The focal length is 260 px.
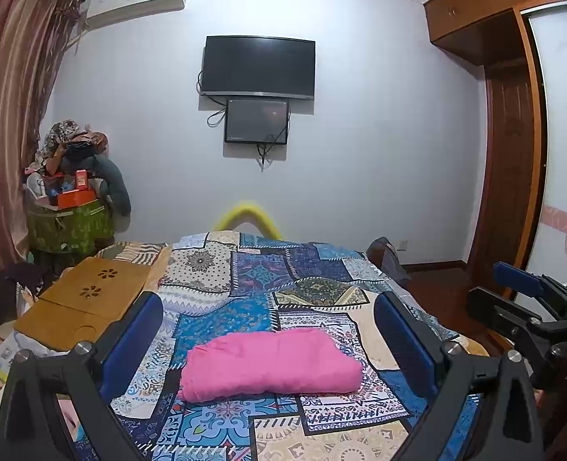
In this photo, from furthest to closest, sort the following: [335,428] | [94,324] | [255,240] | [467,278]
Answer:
[467,278], [255,240], [94,324], [335,428]

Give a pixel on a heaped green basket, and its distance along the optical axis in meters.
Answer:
(69, 224), 1.122 meters

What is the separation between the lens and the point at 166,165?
1.557 metres

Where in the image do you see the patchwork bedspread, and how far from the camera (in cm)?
(268, 278), 81.8 cm

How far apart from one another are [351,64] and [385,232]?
1312 mm

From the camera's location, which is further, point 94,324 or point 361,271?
point 361,271

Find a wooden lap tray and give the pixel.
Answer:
(90, 298)

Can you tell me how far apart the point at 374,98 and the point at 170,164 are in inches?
60.04

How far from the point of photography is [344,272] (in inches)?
34.66

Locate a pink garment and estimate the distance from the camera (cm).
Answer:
[270,365], 36.3 cm

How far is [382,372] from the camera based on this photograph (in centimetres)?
39.4

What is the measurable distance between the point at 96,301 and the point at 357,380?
0.723 meters

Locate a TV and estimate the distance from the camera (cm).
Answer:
[258,67], 137.1 cm

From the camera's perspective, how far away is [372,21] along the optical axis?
139.1 centimetres

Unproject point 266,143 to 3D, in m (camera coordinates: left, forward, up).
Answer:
(0.107, 1.556, 0.552)

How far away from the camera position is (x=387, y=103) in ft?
5.291

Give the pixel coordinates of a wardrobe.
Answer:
(516, 162)

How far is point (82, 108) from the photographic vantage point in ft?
4.295

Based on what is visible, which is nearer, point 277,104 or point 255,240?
point 255,240

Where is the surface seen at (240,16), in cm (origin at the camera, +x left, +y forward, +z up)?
(27.7, 129.3, 149.2)

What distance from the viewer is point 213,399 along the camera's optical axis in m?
0.296

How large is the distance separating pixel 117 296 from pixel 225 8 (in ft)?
6.186

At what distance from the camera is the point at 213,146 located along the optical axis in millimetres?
1565
